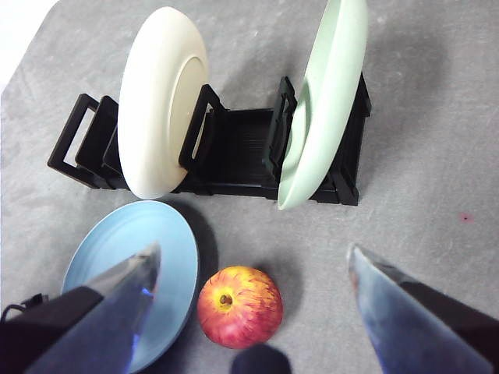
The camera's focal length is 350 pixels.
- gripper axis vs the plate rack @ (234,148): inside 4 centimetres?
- No
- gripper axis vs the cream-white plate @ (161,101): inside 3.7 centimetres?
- No
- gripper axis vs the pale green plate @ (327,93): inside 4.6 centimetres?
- No
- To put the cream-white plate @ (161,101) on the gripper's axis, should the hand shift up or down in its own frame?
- Up
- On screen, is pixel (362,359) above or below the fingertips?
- Below
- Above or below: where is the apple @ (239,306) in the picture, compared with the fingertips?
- Below
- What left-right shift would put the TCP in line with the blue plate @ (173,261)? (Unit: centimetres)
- Left by 9.5 centimetres
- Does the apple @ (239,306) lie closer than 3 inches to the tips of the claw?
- No
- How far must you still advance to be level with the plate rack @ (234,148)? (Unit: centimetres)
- Roughly 31.8 centimetres
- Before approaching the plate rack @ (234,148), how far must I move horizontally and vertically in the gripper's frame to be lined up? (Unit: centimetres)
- Left by 2.6 centimetres, down by 4.5 centimetres
